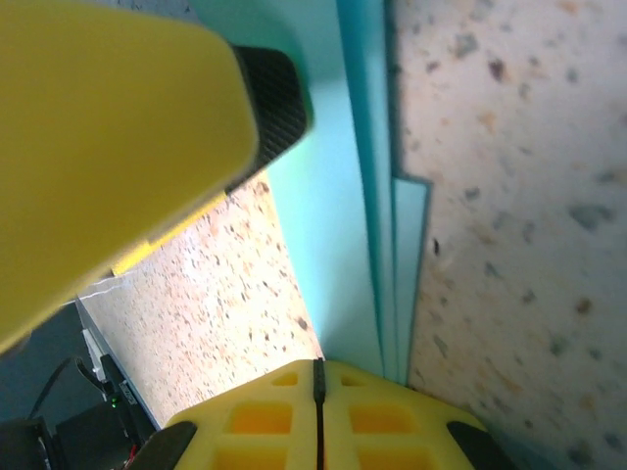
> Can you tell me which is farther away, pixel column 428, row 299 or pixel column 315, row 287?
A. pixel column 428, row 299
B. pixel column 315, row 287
B.
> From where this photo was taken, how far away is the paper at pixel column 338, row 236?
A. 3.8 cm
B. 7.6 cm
B.
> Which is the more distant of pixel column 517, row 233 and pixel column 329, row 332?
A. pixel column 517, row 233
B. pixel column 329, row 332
B.
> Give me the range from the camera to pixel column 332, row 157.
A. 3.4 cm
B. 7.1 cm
B.
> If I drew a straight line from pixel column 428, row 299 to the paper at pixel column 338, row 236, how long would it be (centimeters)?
2.1 cm
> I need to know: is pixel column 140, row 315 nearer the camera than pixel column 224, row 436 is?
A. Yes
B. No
B.
